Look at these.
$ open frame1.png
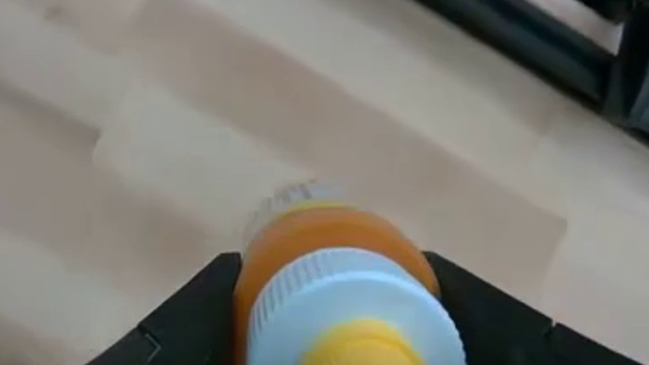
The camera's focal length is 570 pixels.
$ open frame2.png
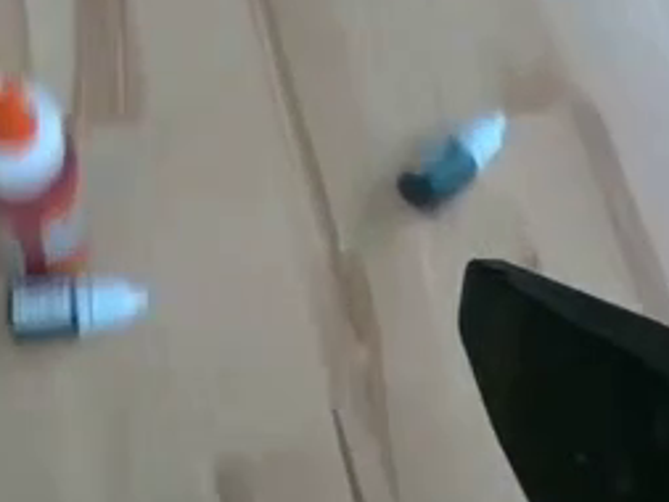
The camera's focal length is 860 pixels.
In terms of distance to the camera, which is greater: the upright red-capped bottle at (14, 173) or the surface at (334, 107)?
surface at (334, 107)
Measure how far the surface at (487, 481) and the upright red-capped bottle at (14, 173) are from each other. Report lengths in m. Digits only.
0.192
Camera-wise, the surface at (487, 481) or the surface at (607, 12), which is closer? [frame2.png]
surface at (487, 481)
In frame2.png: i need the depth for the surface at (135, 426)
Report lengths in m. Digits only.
0.292
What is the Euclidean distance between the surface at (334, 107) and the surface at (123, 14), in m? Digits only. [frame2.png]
0.093
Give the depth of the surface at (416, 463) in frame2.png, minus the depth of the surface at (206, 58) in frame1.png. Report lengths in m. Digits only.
0.055
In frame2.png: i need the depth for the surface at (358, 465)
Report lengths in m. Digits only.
0.307
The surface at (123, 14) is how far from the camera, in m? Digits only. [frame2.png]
0.337
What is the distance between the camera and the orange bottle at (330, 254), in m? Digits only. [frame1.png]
0.082
